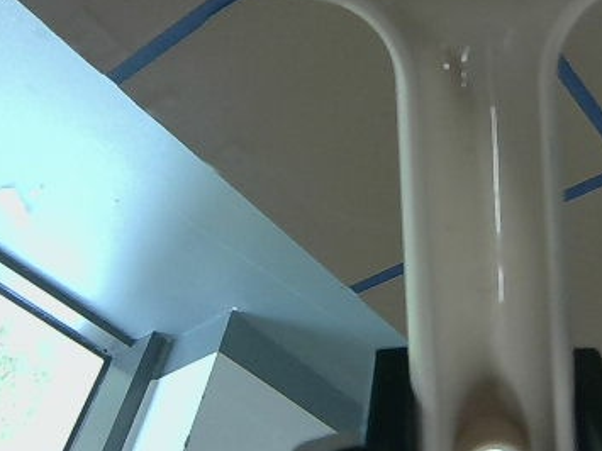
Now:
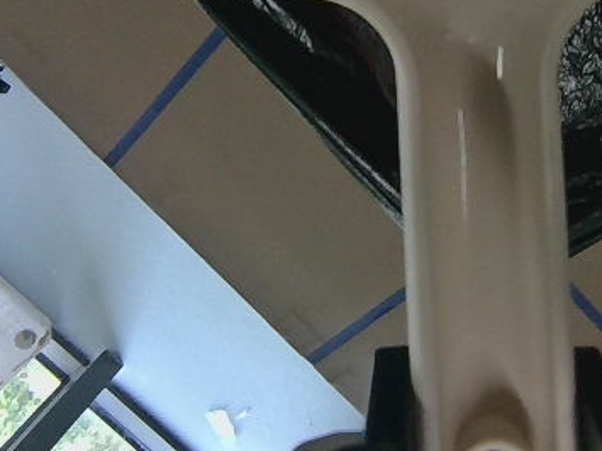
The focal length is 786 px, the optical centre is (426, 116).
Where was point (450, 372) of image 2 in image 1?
moved
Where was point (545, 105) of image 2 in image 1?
moved
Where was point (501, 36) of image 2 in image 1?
moved
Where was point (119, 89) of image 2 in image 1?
out of view
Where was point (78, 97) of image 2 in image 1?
out of view
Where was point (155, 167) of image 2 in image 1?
out of view
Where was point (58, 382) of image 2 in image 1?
out of view
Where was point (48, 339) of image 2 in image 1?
out of view
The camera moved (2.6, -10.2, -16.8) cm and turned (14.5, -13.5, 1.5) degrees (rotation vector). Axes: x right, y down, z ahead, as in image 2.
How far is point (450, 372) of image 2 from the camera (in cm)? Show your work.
Same point in image 1: it moved, so can't triangulate
Depth ≈ 14.2 cm
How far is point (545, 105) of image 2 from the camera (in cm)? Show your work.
Same point in image 1: it moved, so can't triangulate
Depth ≈ 15.0 cm
